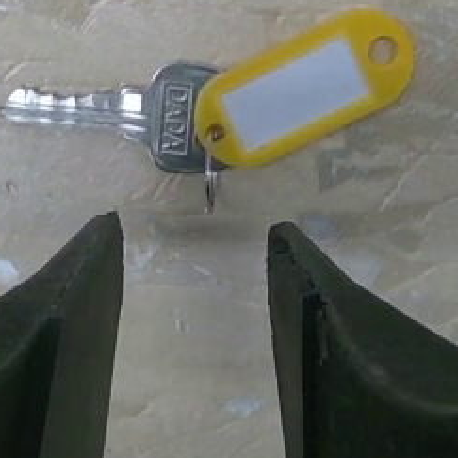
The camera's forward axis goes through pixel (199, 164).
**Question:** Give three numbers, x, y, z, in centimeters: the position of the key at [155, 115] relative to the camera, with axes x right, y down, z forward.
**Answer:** (-1.0, -1.1, 16.4)

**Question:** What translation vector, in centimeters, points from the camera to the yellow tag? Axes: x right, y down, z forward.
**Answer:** (3.1, -2.0, 15.7)

